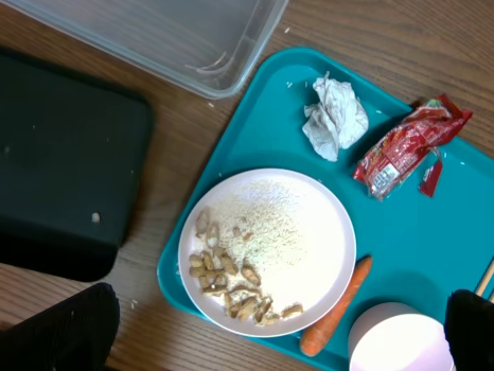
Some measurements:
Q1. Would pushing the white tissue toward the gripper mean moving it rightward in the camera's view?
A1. no

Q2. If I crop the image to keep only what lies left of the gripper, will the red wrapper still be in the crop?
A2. no

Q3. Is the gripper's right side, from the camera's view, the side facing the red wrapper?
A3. yes

